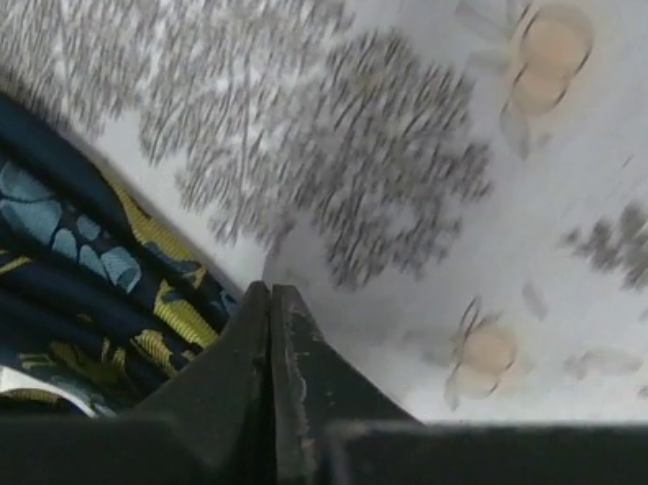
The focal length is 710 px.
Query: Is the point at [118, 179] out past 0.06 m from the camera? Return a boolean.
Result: true
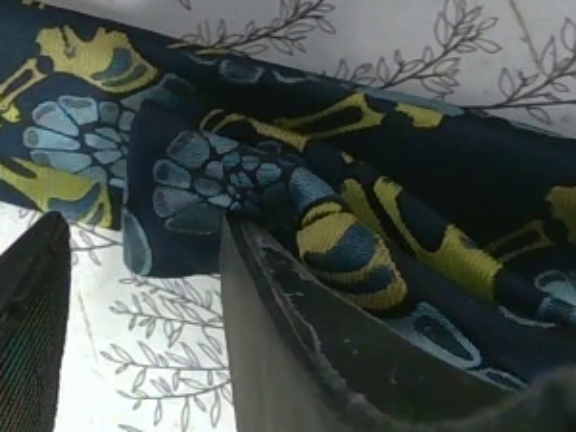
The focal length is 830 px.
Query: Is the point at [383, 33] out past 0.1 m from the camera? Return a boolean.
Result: true
